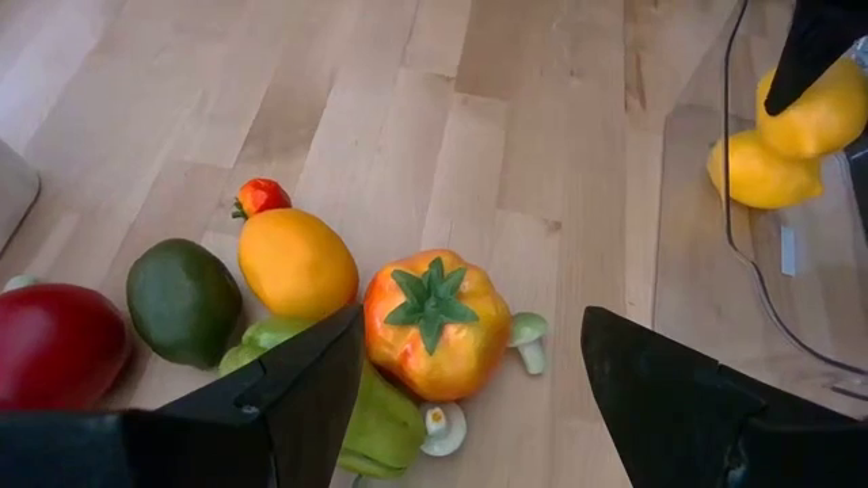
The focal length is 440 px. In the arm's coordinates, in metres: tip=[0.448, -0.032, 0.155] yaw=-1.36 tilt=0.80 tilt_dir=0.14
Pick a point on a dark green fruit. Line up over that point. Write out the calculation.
Dark green fruit: pixel (183, 301)
Where the gripper would land: (443, 391)
Gap right in the picture ≈ -0.135 m
Gap up in the picture ≈ 0.043 m
Picture right, in the arm's axes = (cos(yaw), sin(yaw)) = (cos(-1.36), sin(-1.36)) = (0.209, -0.978)
Picture up, in the arm's axes = (-sin(yaw), cos(yaw)) = (0.978, 0.209)
Move = gap right × picture right + gap up × picture up = -0.135 × (0.209, -0.978) + 0.043 × (0.978, 0.209) = (0.014, 0.141) m
Goal = tip + move = (0.448, -0.032) + (0.014, 0.141) = (0.462, 0.109) m
Length of the move = √(0.014² + 0.141²) = 0.142 m
Lined up before moving (within 0.02 m)? 0.142 ≥ 0.02, so no
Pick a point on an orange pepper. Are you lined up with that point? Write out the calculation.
Orange pepper: pixel (434, 323)
Where the gripper would land: (443, 391)
Gap right in the picture ≈ -0.005 m
Gap up in the picture ≈ 0.030 m
Picture right, in the arm's axes = (cos(yaw), sin(yaw)) = (cos(-1.36), sin(-1.36)) = (0.209, -0.978)
Picture up, in the arm's axes = (-sin(yaw), cos(yaw)) = (0.978, 0.209)
Move = gap right × picture right + gap up × picture up = -0.005 × (0.209, -0.978) + 0.030 × (0.978, 0.209) = (0.028, 0.011) m
Goal = tip + move = (0.448, -0.032) + (0.028, 0.011) = (0.476, -0.021) m
Length of the move = √(0.028² + 0.011²) = 0.030 m
Lined up (within 0.02 m)? 0.030 ≥ 0.02, so no
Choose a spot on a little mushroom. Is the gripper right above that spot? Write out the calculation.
Little mushroom: pixel (528, 336)
Where the gripper would land: (443, 391)
Gap right in the picture ≈ 0.051 m
Gap up in the picture ≈ 0.034 m
Picture right, in the arm's axes = (cos(yaw), sin(yaw)) = (cos(-1.36), sin(-1.36)) = (0.209, -0.978)
Picture up, in the arm's axes = (-sin(yaw), cos(yaw)) = (0.978, 0.209)
Move = gap right × picture right + gap up × picture up = 0.051 × (0.209, -0.978) + 0.034 × (0.978, 0.209) = (0.044, -0.043) m
Goal = tip + move = (0.448, -0.032) + (0.044, -0.043) = (0.492, -0.075) m
Length of the move = √(0.044² + (-0.043)²) = 0.062 m
Lined up (within 0.02 m)? 0.062 ≥ 0.02, so no
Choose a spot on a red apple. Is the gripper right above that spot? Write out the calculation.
Red apple: pixel (54, 344)
Where the gripper would land: (443, 391)
Gap right in the picture ≈ -0.185 m
Gap up in the picture ≈ 0.018 m
Picture right, in the arm's axes = (cos(yaw), sin(yaw)) = (cos(-1.36), sin(-1.36)) = (0.209, -0.978)
Picture up, in the arm's axes = (-sin(yaw), cos(yaw)) = (0.978, 0.209)
Move = gap right × picture right + gap up × picture up = -0.185 × (0.209, -0.978) + 0.018 × (0.978, 0.209) = (-0.021, 0.185) m
Goal = tip + move = (0.448, -0.032) + (-0.021, 0.185) = (0.427, 0.153) m
Length of the move = √((-0.021)² + 0.185²) = 0.186 m
Lined up (within 0.02 m)? 0.186 ≥ 0.02, so no
